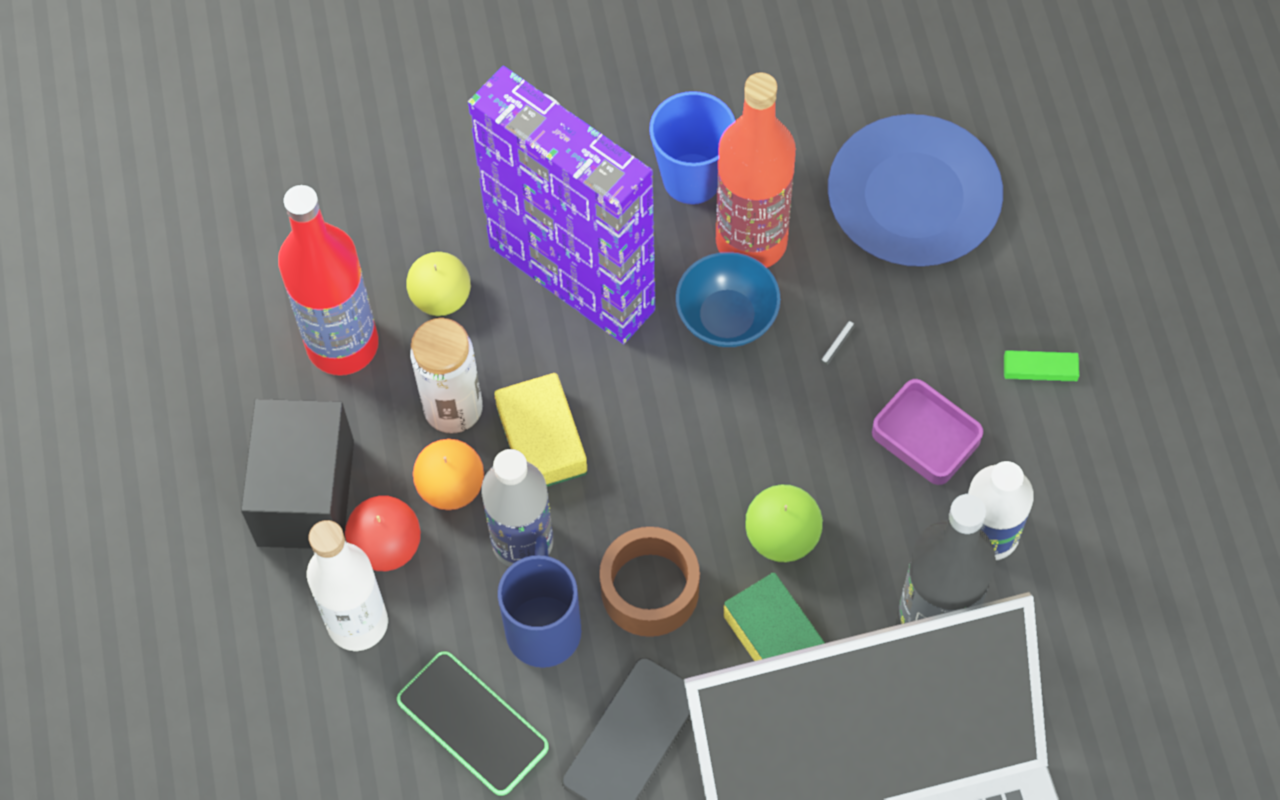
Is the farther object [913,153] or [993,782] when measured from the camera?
[913,153]

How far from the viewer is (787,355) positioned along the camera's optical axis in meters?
2.455

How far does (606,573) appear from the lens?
230.4 centimetres

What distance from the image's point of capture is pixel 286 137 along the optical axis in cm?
257.4

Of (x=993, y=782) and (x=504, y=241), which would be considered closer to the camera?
(x=993, y=782)

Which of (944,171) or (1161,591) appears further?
(944,171)

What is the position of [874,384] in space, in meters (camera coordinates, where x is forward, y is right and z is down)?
(2.439, 0.243, -0.016)

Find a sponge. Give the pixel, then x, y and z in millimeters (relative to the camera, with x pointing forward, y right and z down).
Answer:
(770, 620), at (2292, 127, 215)

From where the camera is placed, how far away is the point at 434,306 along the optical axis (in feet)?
8.003

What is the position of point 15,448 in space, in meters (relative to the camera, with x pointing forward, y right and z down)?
(2.422, -0.643, 0.050)

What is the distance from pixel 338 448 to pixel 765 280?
483mm

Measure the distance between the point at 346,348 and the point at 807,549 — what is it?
0.513m

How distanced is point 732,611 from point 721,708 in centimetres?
17.3

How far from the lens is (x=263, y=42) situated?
2627 mm

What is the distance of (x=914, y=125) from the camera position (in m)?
2.553

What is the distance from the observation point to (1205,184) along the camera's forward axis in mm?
2534

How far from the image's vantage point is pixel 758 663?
2130 millimetres

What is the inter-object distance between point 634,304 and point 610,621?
12.92 inches
